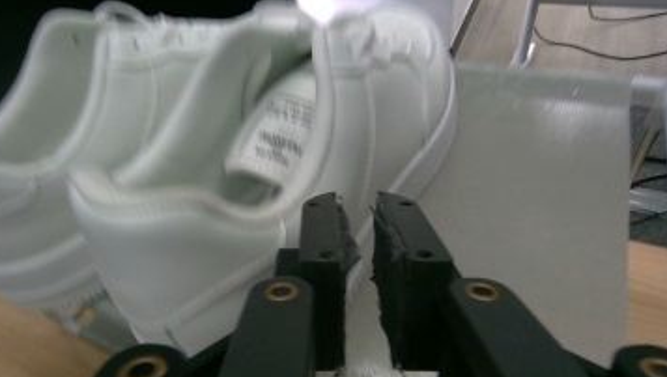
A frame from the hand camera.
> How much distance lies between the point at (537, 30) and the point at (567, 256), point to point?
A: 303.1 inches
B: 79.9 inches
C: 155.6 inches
B
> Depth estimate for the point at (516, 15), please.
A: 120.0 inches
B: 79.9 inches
B
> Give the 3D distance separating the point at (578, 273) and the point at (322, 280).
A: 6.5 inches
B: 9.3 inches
A
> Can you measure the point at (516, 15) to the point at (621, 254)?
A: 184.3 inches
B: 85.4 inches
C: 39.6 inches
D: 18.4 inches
B
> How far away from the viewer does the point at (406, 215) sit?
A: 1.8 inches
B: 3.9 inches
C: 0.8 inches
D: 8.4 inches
B
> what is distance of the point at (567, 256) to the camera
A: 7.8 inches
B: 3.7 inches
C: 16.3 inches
A
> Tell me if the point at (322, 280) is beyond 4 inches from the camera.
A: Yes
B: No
B
